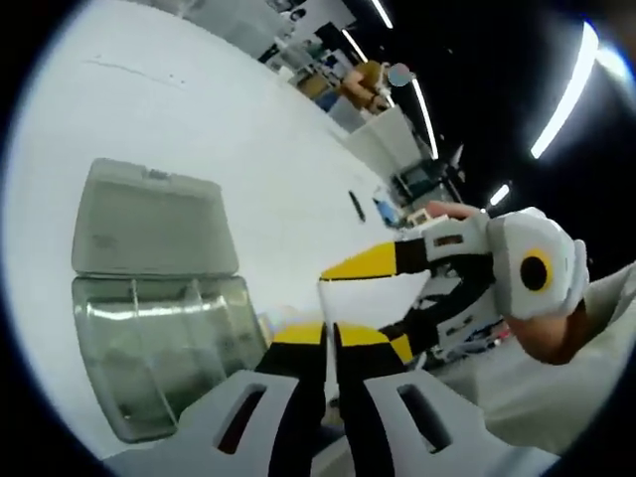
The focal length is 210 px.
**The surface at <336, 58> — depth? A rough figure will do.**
128 inches

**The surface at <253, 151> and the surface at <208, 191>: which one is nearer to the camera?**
the surface at <208, 191>

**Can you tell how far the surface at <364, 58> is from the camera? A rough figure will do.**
132 inches

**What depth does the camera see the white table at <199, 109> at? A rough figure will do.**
11 inches

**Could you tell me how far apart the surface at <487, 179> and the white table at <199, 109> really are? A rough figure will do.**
202 inches

